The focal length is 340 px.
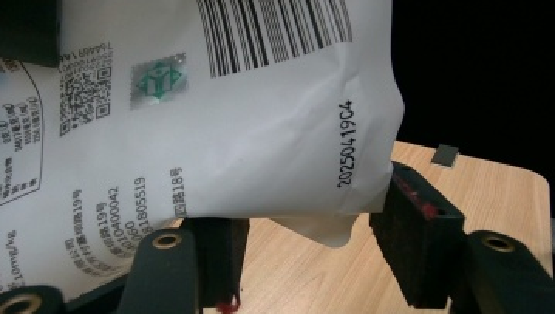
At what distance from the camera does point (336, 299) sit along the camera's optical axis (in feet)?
0.696

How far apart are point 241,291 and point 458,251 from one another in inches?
7.04

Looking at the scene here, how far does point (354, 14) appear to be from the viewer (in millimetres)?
68

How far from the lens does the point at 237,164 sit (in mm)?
66

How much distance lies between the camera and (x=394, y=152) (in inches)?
14.74

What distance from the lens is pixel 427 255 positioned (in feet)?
0.226

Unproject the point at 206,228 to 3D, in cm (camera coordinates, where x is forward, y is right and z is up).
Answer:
(7.0, -1.5, -1.5)

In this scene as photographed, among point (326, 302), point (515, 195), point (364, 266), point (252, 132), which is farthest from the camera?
point (515, 195)

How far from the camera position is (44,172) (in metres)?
0.072

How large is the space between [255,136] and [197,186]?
1.5 cm

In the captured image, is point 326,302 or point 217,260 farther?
point 326,302

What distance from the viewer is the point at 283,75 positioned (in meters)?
0.068

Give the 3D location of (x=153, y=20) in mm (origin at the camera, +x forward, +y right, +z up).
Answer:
(75, -27, 30)

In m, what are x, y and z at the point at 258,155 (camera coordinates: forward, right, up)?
(0.065, -0.004, 0.000)

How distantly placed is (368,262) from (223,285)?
0.621ft

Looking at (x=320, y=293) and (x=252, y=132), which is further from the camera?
(x=320, y=293)

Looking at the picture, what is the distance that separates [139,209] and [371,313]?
0.180 m

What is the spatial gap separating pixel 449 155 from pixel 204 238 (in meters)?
0.350

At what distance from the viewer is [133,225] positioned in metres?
0.070

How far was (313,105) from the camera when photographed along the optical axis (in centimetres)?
6.5

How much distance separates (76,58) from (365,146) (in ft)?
0.221

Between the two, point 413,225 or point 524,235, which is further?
point 524,235

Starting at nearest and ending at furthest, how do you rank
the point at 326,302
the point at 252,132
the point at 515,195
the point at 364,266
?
the point at 252,132
the point at 326,302
the point at 364,266
the point at 515,195
